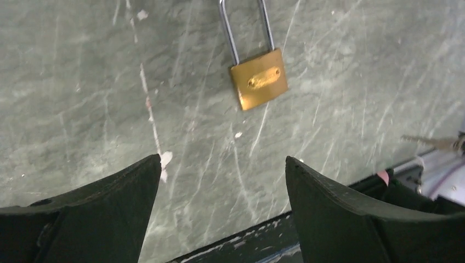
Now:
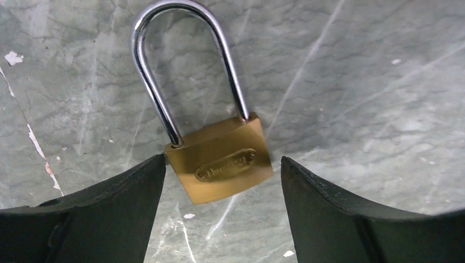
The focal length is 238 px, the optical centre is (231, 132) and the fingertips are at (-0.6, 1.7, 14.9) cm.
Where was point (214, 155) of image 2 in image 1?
[258, 70]
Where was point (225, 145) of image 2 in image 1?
[264, 63]
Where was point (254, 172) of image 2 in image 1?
[279, 84]
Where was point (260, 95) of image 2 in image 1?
[275, 35]
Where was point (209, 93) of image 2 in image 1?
[249, 35]
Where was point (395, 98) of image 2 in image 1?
[336, 34]
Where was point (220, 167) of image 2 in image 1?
[261, 78]
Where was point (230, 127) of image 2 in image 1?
[265, 53]
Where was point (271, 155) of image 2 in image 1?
[285, 75]
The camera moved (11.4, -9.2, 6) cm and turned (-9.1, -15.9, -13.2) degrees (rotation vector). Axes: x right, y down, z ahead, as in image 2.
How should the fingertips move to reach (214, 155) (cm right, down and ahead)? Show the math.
Same point in image 1: (258, 70)
Lens distortion: small
Without the rotation = (258, 70) rotated by (9.1, 15.9, 13.2) degrees = (353, 38)
Disparity in x = 353 - 214 = 139 px
Pixels from centre = 353 - 231 = 122 px
Depth = (focal length * move right - pixels from centre * move ahead) / disparity = (238 * 11.4 - 122 * 6) / 139 = (2713.2 - 732) / 139 = 1981.2 / 139 = 14.3 cm
Right of the camera = (x - centre x) * depth / focal length = (214 - 231) * 14.3 / 238 = -1.0 cm
Down from the camera = (y - centre y) * depth / focal length = (155 - 132) * 14.3 / 238 = 1.4 cm
From the fingertips = (right, down, depth) - fingertips = (-1.0, 1.4, 14.3) - (-0.6, 1.7, 14.9) = (-0.4, -0.3, -0.6) cm
Between the fingers? yes
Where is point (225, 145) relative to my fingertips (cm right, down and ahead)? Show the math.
Same point in image 1: (264, 63)
Lens distortion: small
Without the rotation = (264, 63) rotated by (9.1, 15.9, 13.2) degrees = (363, 30)
Disparity in x = 363 - 225 = 138 px
Pixels from centre = 363 - 231 = 132 px
Depth = (focal length * move right - pixels from centre * move ahead) / disparity = (238 * 11.4 - 132 * 6) / 138 = (2713.2 - 792) / 138 = 1921.2 / 138 = 13.9 cm
Right of the camera = (x - centre x) * depth / focal length = (225 - 231) * 13.9 / 238 = -0.4 cm
Down from the camera = (y - centre y) * depth / focal length = (145 - 132) * 13.9 / 238 = 0.8 cm
From the fingertips = (right, down, depth) - fingertips = (-0.4, 0.8, 13.9) - (-0.6, 1.7, 14.9) = (0.2, -0.9, -1.0) cm
Between the fingers? maybe
